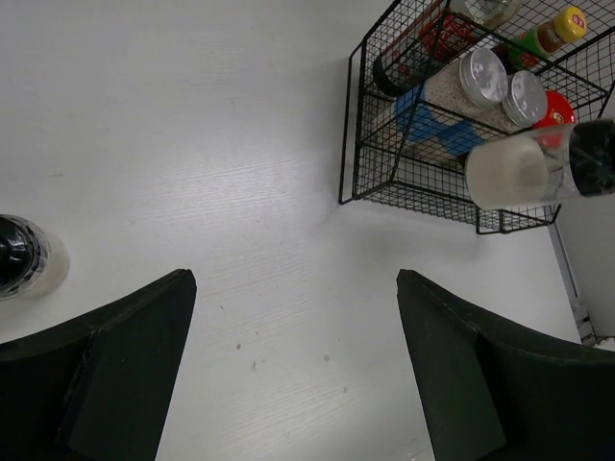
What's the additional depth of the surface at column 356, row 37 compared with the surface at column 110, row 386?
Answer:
0.46 m
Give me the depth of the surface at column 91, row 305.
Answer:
0.36 m
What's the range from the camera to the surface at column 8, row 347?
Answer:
0.07 m
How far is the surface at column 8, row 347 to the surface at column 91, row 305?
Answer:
0.33 m
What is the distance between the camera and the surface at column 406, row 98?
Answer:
0.41 m
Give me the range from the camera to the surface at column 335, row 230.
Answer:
0.48 m
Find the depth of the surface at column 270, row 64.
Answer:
0.48 m
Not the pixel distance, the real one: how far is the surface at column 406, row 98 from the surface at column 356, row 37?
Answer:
0.20 m
